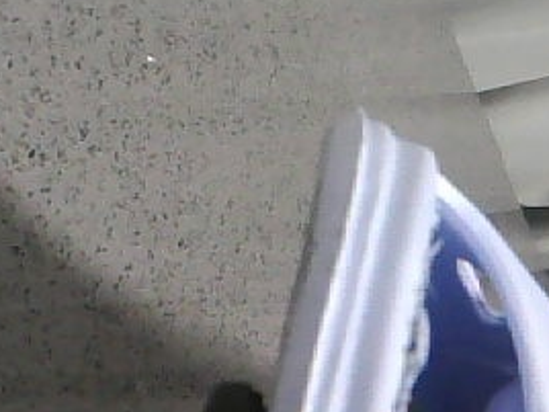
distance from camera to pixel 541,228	1063 millimetres
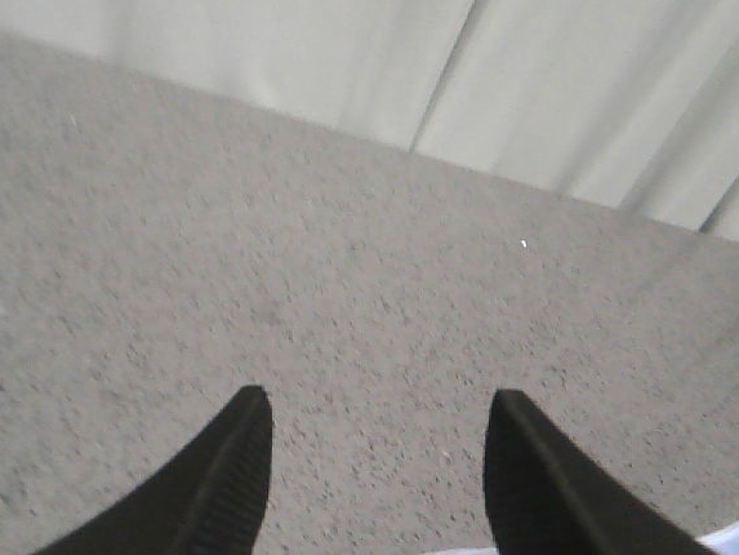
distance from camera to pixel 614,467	381 millimetres
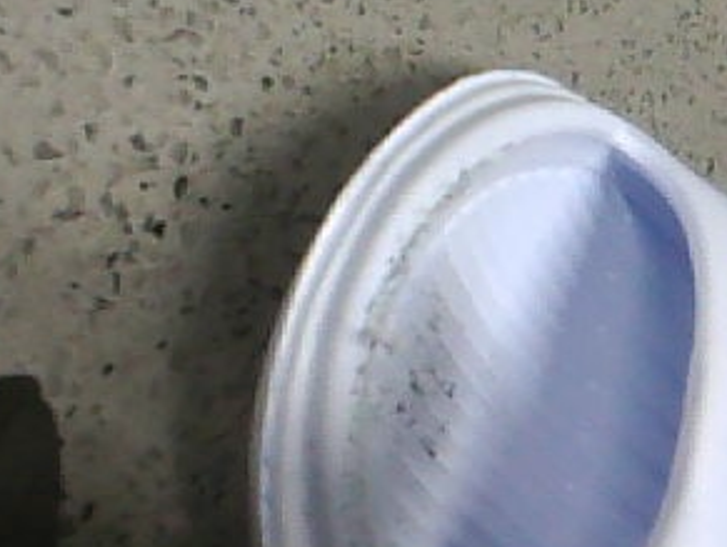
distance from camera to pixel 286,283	169 millimetres
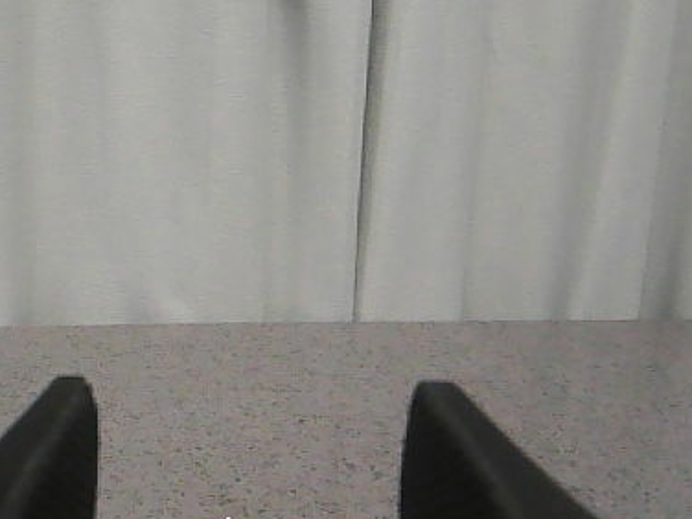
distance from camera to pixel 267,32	639 millimetres
